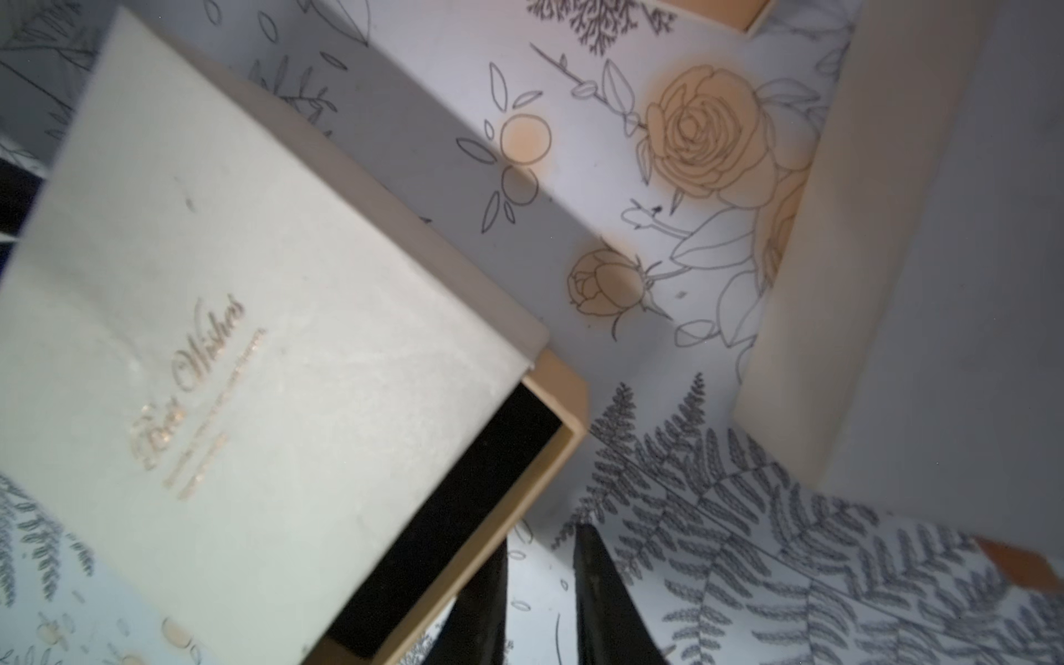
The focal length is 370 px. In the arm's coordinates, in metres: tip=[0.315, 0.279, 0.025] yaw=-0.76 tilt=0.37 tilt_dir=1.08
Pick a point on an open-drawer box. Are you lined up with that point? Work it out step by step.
Open-drawer box: pixel (275, 377)
Going straight down, the gripper lands at: (543, 520)
Error right in the picture ≈ -0.050 m
Error up in the picture ≈ 0.045 m
Picture right, in the arm's axes = (cos(yaw), sin(yaw)) = (cos(-0.76), sin(-0.76)) = (0.725, -0.689)
Picture up, in the arm's axes = (-sin(yaw), cos(yaw)) = (0.689, 0.725)
Move = error right × picture right + error up × picture up = -0.050 × (0.725, -0.689) + 0.045 × (0.689, 0.725) = (-0.005, 0.067) m
New position = tip + move = (0.315, 0.279) + (-0.005, 0.067) = (0.310, 0.346) m
Distance to move = √((-0.005)² + 0.067²) = 0.067 m
Lined up (within 0.02 m)? 0.067 ≥ 0.02, so no
